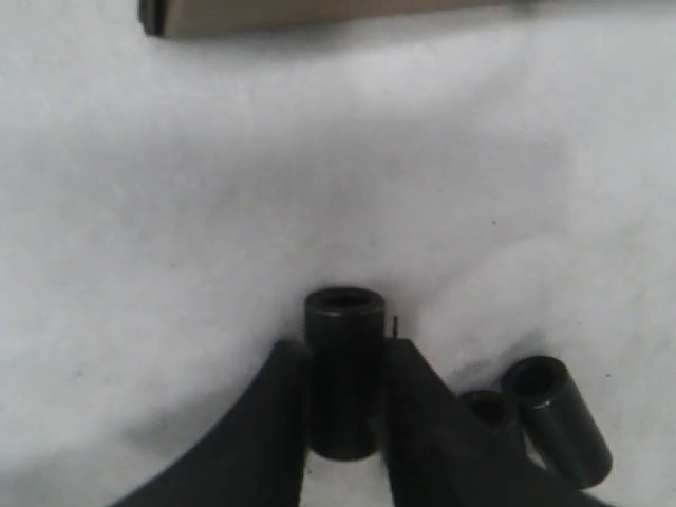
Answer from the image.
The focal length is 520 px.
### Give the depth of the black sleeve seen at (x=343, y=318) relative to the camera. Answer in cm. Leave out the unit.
10.4

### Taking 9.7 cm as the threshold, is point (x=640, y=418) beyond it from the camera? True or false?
true

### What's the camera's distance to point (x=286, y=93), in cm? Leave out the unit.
11.0

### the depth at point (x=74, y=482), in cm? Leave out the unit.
10.8

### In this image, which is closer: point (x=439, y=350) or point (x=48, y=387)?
point (x=48, y=387)

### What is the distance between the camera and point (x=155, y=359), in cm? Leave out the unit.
11.0

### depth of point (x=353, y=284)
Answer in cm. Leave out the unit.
12.3

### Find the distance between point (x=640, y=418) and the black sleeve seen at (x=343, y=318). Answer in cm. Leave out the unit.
12.3

